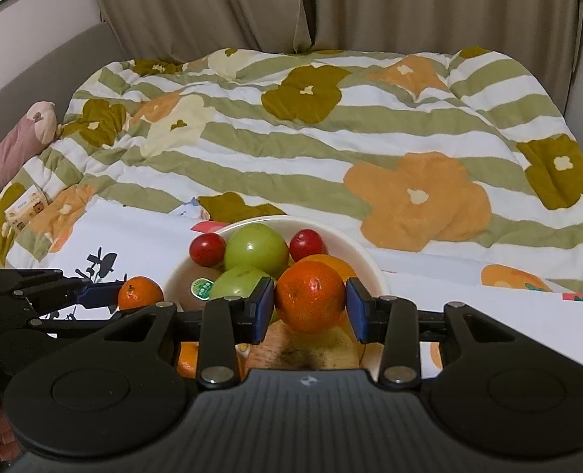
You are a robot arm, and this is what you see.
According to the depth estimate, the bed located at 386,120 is 64.0cm from the camera.
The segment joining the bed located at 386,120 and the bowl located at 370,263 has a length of 51.0cm.
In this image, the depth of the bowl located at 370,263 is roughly 24.1cm.
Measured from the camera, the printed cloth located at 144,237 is 35.8cm away.
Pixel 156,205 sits 68.7cm from the camera.
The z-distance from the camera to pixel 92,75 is 102.5cm.
